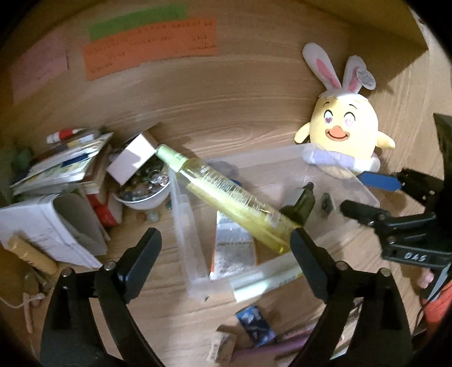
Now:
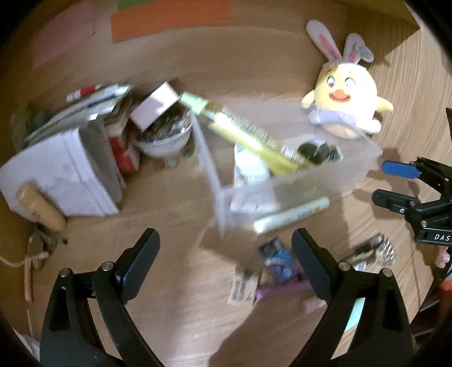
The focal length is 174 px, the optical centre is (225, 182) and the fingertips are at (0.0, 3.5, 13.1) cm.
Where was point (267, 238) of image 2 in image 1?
[247, 304]
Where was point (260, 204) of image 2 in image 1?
[241, 272]
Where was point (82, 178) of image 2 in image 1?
[65, 241]
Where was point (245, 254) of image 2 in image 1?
[224, 319]
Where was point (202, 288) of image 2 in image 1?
[185, 345]
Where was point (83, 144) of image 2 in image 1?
[58, 214]
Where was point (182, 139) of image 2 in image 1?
[161, 195]
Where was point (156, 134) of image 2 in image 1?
[135, 189]
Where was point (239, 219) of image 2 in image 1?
[220, 286]
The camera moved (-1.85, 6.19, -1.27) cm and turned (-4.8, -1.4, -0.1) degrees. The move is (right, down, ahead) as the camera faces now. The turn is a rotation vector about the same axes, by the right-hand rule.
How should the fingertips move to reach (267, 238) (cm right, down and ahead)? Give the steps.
Same point in image 1: (247, 304)
Lens distortion: too large to triangulate
Estimated depth ≈ 18.5 cm
Right of the camera ≈ 4.7 cm
Down from the camera ≈ 6.3 cm
Offset = (right, down, depth) − fingertips = (4.7, 6.3, 18.5) − (0.0, 3.5, 13.1) = (4.7, 2.8, 5.4) cm
If I closed now, would that point be between the fingertips? no
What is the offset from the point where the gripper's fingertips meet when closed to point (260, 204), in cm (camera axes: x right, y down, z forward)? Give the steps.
Same point in image 1: (241, 272)
Lens distortion: too large to triangulate
Estimated depth ≈ 16.6 cm
Right of the camera = (x − centre x) × depth ÷ focal length = (260 − 225) × 16.6 ÷ 174 = 3.3 cm
Down from the camera = (y − centre y) × depth ÷ focal length = (204 − 182) × 16.6 ÷ 174 = 2.1 cm
Offset = (right, down, depth) − fingertips = (3.3, 2.1, 16.6) − (0.0, 3.5, 13.1) = (3.3, -1.4, 3.5) cm
If I closed now, would that point be between the fingertips? no
